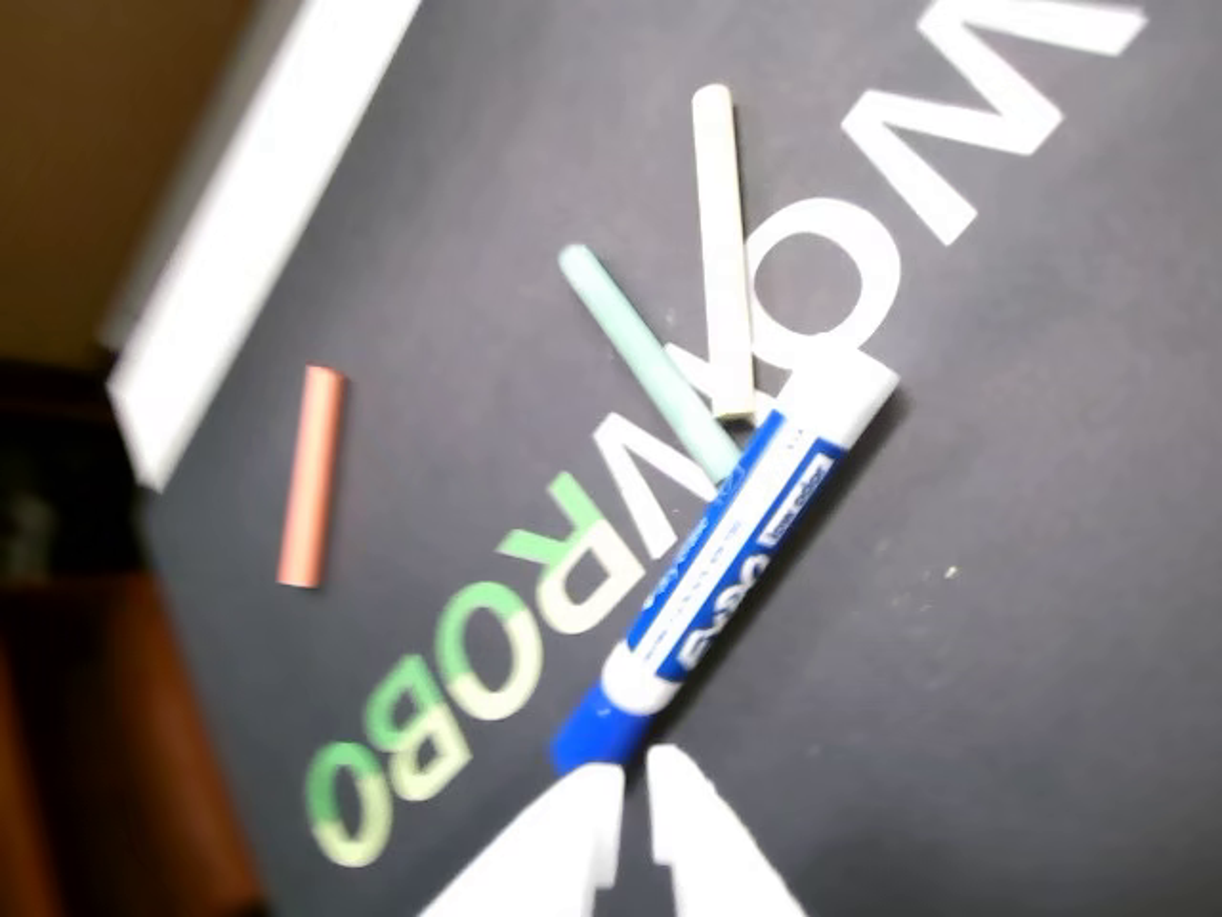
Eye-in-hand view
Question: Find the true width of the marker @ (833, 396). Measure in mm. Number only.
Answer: 16

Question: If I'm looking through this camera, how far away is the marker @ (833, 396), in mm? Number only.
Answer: 129

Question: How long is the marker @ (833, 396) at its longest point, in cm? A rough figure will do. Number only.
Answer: 12

